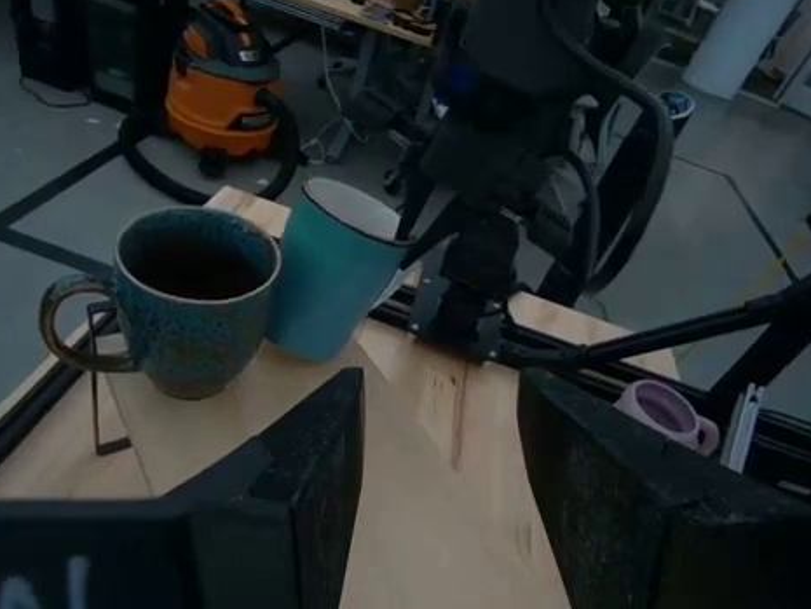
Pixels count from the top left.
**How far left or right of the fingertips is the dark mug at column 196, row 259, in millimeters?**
Centering the tool tip on the dark mug at column 196, row 259 calls for a sideways translation of 155 mm left.

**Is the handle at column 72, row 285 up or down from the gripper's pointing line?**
For pointing at the handle at column 72, row 285, the required vertical shift in the end effector's frame is down.

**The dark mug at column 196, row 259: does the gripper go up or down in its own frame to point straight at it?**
In the tool frame, pointing straight at the dark mug at column 196, row 259 requires the gripper to move down.

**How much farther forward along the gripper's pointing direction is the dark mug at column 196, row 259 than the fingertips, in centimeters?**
Along the gripper's pointing direction, the dark mug at column 196, row 259 lies ahead of the fingertips by 28.7 cm.

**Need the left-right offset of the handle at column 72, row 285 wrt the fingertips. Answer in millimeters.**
Seen from the wrist camera, the handle at column 72, row 285 is offset from the fingertips by 195 mm left.

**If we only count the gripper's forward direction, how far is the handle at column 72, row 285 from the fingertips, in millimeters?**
Counting only the direction the gripper points, the handle at column 72, row 285 is ahead of the jaw tips by 202 mm.

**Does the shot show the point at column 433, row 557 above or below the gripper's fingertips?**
The point at column 433, row 557 appears below the gripper's fingertips in the shot.

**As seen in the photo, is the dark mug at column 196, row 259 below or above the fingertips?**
In the photo, the dark mug at column 196, row 259 is above the fingertips.

